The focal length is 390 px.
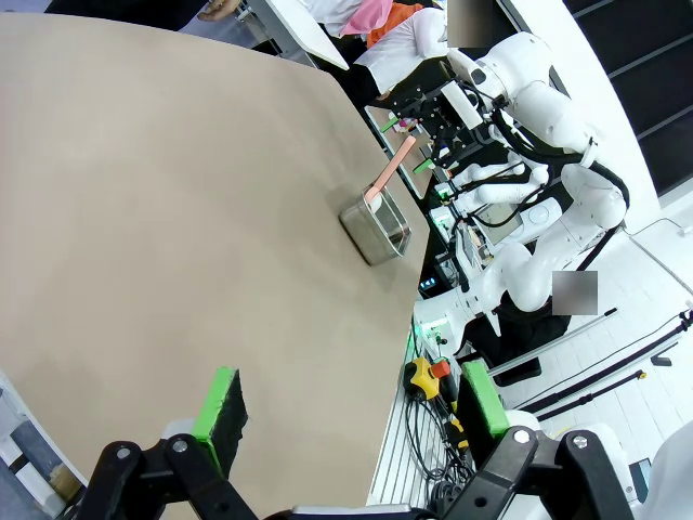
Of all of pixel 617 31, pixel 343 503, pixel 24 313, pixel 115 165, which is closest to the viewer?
pixel 24 313

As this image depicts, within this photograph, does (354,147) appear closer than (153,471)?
No

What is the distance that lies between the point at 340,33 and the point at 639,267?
363.1 cm

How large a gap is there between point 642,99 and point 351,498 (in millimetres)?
5062

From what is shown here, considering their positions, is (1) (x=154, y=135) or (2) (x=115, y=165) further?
(1) (x=154, y=135)

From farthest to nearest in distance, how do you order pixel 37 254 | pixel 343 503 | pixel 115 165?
pixel 343 503
pixel 115 165
pixel 37 254

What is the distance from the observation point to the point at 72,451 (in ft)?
0.533

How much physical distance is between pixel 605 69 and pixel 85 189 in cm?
494.7

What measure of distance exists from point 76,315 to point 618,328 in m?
3.758

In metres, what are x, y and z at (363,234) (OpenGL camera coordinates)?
(0.029, 0.051, -0.616)

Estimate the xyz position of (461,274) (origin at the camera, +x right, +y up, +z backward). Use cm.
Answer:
(65.1, -4.3, -212.4)

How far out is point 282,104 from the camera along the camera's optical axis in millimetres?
660

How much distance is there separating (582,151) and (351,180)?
1.501ft

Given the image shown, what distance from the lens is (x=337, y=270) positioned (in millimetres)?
540

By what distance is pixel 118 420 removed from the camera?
0.198 metres

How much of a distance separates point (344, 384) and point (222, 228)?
214mm

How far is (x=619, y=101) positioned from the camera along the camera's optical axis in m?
3.444

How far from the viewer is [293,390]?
351mm

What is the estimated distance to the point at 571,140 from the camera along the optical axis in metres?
0.592

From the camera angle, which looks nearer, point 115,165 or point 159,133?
point 115,165

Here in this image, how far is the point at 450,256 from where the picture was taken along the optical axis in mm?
2139

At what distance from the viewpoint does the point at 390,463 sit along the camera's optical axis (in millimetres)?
686

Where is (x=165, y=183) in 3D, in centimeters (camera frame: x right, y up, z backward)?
(-16.4, 7.6, -32.8)
